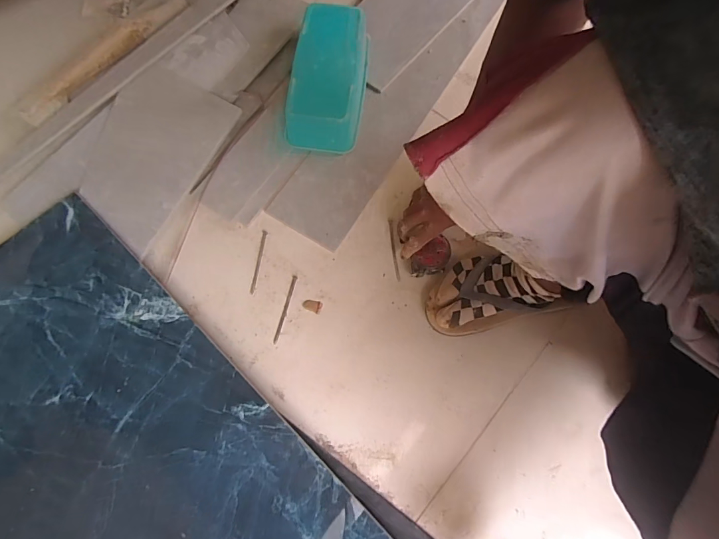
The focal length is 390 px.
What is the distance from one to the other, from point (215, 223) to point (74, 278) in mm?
217

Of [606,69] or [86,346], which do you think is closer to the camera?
[606,69]

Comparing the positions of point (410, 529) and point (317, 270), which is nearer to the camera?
point (410, 529)

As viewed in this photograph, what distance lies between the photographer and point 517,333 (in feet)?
1.940

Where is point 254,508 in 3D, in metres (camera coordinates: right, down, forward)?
(-0.133, 0.302, 0.487)

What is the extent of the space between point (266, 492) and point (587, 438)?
1.493 feet

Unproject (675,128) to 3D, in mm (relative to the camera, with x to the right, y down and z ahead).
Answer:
(131, -58, 159)

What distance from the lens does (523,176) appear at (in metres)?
0.196

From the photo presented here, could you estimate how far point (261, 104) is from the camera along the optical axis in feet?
2.360

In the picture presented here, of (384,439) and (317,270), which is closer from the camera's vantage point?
(384,439)

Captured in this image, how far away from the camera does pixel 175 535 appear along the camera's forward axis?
47.3 cm

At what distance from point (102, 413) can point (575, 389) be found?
2.195 feet

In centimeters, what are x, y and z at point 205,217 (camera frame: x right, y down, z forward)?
(-25.9, -8.8, 64.8)

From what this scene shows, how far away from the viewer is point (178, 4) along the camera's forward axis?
74.3cm

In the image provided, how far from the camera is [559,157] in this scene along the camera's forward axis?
0.185m

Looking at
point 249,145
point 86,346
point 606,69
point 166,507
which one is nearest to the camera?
point 606,69

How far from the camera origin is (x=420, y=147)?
0.207m

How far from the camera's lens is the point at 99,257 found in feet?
1.920

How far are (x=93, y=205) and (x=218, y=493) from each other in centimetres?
47.7

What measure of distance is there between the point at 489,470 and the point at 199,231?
576 millimetres

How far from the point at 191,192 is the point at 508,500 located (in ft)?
2.218

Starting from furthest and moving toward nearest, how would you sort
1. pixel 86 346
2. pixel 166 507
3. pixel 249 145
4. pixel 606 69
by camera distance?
pixel 249 145 > pixel 86 346 > pixel 166 507 > pixel 606 69

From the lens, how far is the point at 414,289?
2.009 feet
